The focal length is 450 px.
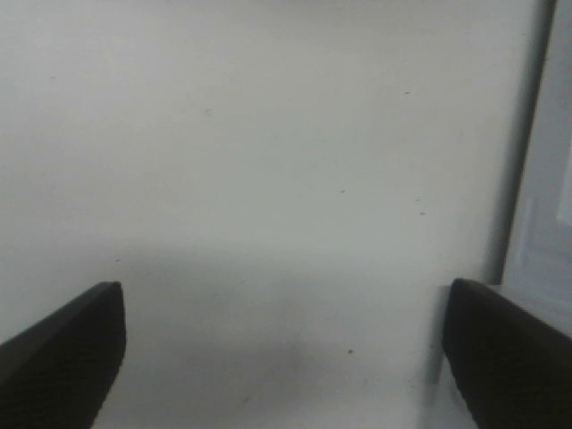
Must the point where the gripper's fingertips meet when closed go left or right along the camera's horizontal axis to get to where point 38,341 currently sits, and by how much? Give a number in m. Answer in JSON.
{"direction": "left", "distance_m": 0.047}

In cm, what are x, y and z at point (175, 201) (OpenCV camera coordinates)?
(-5.5, 0.2, 22.5)

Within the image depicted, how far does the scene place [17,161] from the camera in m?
0.200

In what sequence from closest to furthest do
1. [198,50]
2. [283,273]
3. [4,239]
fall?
[4,239]
[198,50]
[283,273]

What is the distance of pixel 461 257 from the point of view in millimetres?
287

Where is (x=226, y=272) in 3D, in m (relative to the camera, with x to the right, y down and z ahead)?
(-0.031, 0.040, 0.237)

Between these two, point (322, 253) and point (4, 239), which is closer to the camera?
point (4, 239)

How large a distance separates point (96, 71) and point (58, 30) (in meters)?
0.023

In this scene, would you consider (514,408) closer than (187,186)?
Yes

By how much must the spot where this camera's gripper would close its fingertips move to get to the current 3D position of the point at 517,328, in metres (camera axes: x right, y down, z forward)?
(0.047, -0.005, -0.030)

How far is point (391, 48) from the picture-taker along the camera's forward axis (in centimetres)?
25.7

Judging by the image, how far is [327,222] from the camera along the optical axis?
0.254 metres

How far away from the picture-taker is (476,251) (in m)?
0.291

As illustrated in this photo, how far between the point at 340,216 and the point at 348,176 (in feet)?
0.077

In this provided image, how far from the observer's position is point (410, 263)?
0.275m

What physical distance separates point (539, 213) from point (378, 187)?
0.083m

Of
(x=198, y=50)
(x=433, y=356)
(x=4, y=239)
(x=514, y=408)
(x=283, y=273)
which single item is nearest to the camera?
(x=514, y=408)

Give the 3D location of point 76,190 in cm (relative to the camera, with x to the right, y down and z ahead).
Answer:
(-9.7, -0.3, 20.9)

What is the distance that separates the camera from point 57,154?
20.5 centimetres

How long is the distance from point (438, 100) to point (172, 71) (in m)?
0.157

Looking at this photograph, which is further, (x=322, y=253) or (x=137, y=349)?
(x=322, y=253)

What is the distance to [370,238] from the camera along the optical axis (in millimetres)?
264

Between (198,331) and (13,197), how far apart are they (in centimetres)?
10.9

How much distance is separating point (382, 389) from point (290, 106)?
180 millimetres

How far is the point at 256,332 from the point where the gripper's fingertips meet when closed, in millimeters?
134

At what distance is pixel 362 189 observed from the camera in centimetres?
26.0

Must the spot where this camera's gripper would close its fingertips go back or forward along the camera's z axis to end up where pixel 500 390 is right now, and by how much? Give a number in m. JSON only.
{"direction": "back", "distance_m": 0.025}
